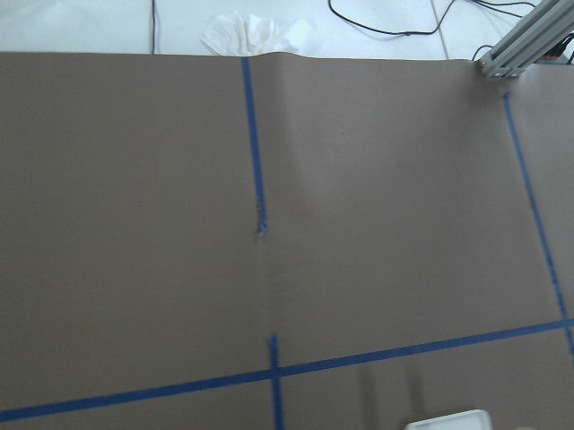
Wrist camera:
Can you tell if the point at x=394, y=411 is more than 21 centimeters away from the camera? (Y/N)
Y
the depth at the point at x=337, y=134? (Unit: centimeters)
That's 55.3 centimeters.
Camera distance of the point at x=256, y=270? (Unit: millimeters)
477 millimeters.
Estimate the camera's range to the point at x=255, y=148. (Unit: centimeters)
That's 52.4 centimeters.
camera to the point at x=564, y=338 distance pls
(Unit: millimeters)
The depth is 517 millimeters.
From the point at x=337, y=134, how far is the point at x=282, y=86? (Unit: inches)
approx 3.8 inches
